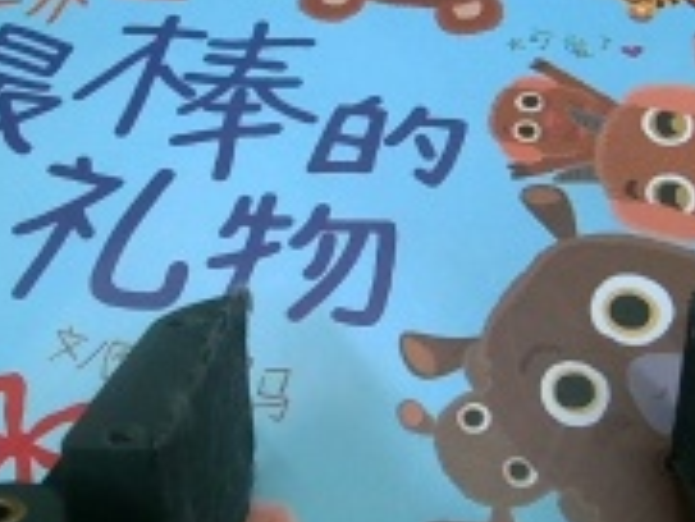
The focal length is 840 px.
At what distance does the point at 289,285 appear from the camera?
0.411ft

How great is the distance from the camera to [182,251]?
13.1cm

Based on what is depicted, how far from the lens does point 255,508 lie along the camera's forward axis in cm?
10.6

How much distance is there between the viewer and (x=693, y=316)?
0.283 ft

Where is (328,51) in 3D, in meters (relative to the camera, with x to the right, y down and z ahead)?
(-0.003, -0.038, 0.155)

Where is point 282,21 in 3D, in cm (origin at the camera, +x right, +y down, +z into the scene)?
(-1.2, -4.5, 16.1)

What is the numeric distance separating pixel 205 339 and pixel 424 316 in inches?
1.74

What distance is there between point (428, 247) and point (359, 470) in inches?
1.45

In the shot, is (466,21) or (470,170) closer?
(470,170)

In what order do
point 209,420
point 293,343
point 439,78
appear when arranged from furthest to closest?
point 439,78 → point 293,343 → point 209,420

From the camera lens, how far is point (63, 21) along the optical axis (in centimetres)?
16.7

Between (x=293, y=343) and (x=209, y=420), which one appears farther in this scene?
(x=293, y=343)

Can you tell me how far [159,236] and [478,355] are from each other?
5.4 centimetres

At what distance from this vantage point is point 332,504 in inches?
4.15

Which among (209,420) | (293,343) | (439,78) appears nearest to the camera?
(209,420)

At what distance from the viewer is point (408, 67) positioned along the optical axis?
0.150 meters

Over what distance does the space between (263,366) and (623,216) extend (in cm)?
5.9

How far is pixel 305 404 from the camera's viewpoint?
11.4 cm

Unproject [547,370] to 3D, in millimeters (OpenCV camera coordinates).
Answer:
(28, 15, 113)

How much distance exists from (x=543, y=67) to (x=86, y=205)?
0.081 meters

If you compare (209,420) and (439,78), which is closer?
(209,420)

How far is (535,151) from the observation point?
0.136 metres

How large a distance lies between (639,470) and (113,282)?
0.265ft
